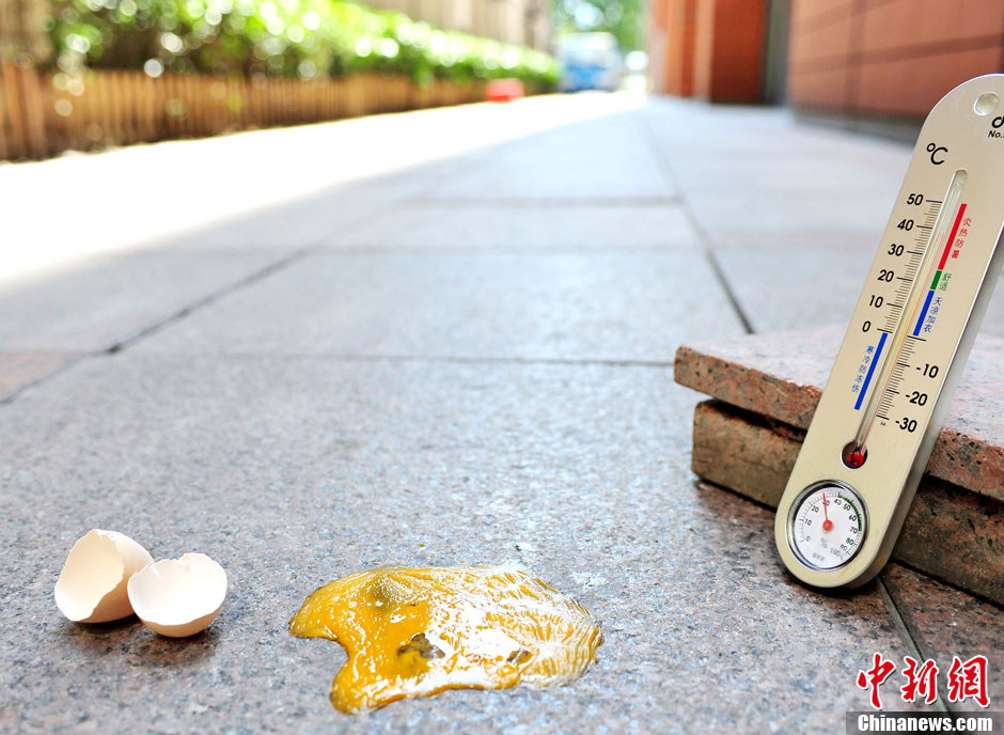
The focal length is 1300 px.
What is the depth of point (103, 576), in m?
0.58
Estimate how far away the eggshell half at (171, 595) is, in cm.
57.7
